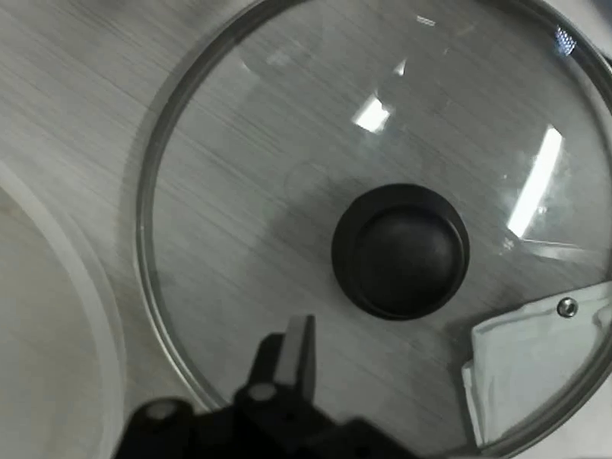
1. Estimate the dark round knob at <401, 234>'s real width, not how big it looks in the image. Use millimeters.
I'd estimate 55 mm.
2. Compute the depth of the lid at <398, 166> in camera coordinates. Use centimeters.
About 26.7 cm from the camera.
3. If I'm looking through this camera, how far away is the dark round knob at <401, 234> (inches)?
I'd say 8.5 in.
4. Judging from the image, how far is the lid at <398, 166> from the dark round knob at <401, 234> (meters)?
Around 0.062 m, point to point.
